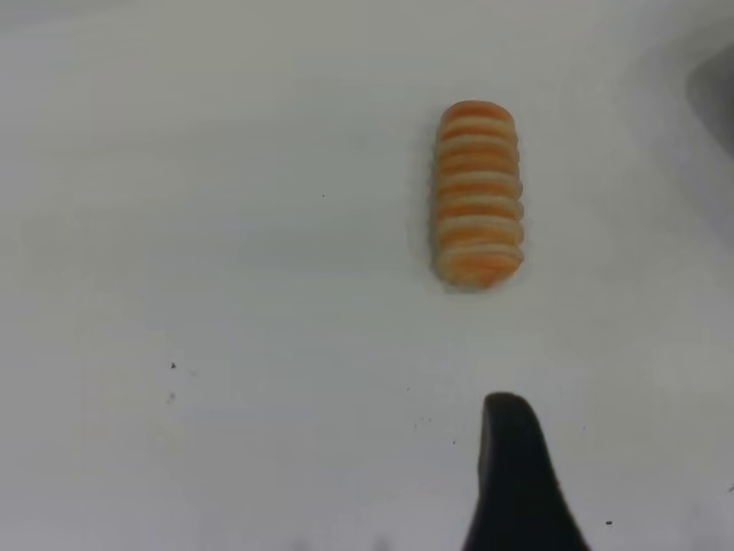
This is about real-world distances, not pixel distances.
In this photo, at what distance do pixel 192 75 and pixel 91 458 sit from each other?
0.30 meters

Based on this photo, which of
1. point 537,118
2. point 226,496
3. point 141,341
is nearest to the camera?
point 226,496

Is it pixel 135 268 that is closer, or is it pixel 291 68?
pixel 135 268

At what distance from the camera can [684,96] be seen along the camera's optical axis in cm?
58.0

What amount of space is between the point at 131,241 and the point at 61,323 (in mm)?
73

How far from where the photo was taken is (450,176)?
1.654 feet

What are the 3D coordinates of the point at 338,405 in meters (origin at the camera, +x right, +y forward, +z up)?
(-0.024, 0.467, -0.081)

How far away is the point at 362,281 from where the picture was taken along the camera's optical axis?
0.50 meters

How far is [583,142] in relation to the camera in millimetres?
558

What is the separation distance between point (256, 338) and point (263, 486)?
98mm

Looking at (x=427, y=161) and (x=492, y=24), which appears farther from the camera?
(x=492, y=24)

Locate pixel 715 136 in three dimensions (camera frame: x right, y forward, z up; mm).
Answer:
(272, 567, 118)

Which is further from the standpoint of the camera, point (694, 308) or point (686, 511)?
point (694, 308)

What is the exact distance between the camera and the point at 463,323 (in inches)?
19.48

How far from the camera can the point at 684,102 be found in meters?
0.58

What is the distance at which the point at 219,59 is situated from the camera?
57.0cm

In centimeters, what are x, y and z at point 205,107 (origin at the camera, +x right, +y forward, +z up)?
(-13.2, 55.2, 13.8)

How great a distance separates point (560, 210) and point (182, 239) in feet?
0.92

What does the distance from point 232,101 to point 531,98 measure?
240 mm

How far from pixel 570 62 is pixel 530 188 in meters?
0.13

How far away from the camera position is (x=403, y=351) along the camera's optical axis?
19.06 inches

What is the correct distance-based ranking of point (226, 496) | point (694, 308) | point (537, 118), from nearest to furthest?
point (226, 496) < point (694, 308) < point (537, 118)

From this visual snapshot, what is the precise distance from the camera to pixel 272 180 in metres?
0.53
